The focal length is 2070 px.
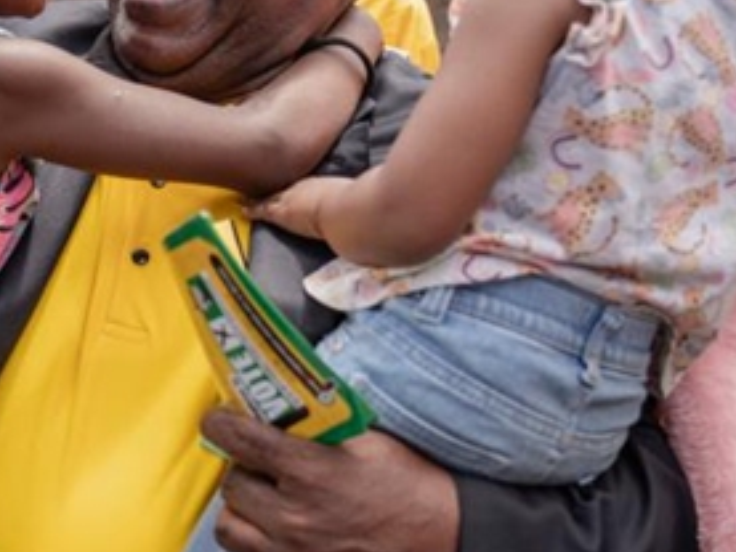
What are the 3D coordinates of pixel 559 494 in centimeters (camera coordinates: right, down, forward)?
(19, 22, 214)

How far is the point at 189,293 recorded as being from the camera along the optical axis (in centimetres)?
188

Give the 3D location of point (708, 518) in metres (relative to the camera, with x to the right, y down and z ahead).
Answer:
(0.36, 0.26, 2.28)

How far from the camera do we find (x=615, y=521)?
2.15 m

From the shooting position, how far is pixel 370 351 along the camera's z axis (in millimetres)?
2105

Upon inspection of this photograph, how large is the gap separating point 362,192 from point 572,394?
29 cm

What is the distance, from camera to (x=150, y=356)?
2.18m

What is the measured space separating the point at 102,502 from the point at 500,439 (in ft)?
1.34

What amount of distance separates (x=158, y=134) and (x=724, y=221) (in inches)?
22.6

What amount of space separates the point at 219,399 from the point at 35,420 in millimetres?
194

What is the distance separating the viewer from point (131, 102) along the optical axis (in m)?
2.09

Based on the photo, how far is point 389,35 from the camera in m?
3.14

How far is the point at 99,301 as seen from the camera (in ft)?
7.25

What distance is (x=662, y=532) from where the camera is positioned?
218cm

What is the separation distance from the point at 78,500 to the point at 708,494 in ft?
2.25

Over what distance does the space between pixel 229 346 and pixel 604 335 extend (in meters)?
0.41

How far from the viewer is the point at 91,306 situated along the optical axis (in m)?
2.21

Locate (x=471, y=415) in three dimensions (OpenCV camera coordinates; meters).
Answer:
(0.10, 0.14, 2.08)
